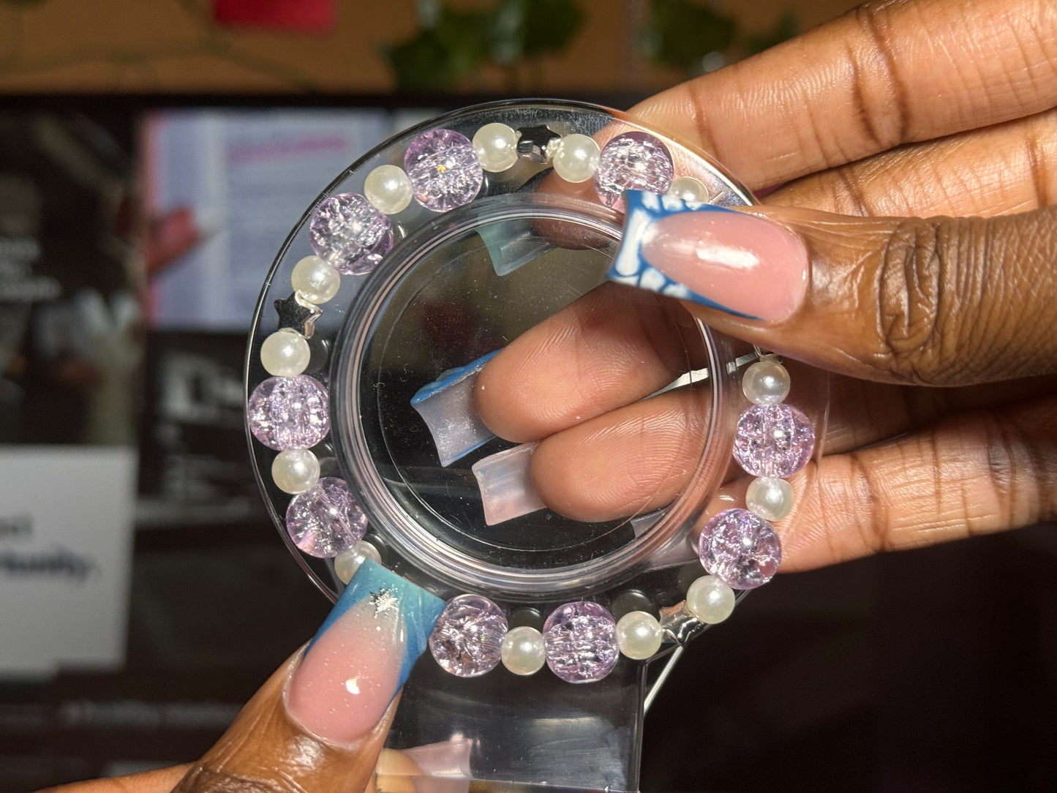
I'm curious how wide the beaded bracelet is.
roughly 7.2 cm
What's the straight distance from the purple crackle glass bead @ (350, 232) over to the manicured nail @ (712, 258)?
roughly 4.9 cm
Please compare the manicured nail @ (712, 258) and the beaded bracelet and say which is nearer to the camera.
the manicured nail
I'm curious how long the manicured nail @ (712, 258) is.
roughly 2.1 cm
What does the blue ombre nail @ (361, 655) measure across?
roughly 1.2 cm
Tell me how wide the purple crackle glass bead @ (350, 232) is.
roughly 0.9 cm
